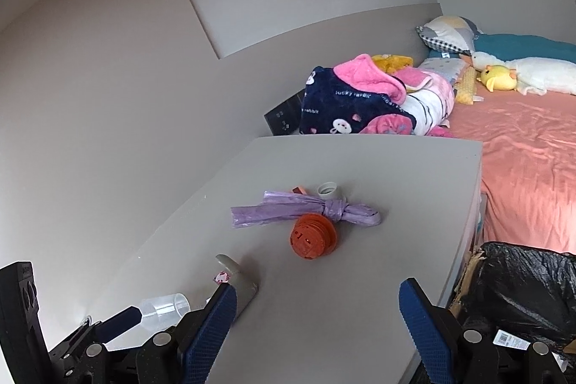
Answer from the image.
**Camera-to-knotted purple plastic bag range in centimetres?**
around 25.6 centimeters

**What distance is the orange round lid from the camera at in centimetres?**
around 23.9 centimeters

**Does the orange round lid measure wider than 3 centimeters across? True or false?**
true

